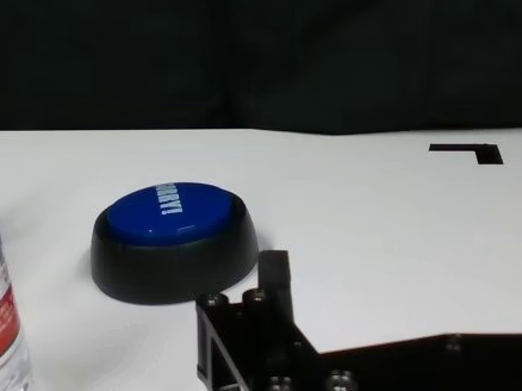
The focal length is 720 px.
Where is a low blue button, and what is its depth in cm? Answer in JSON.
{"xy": [171, 213], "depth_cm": 35.4}
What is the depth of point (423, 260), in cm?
36.8
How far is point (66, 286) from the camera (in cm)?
37.1
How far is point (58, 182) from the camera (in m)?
0.514
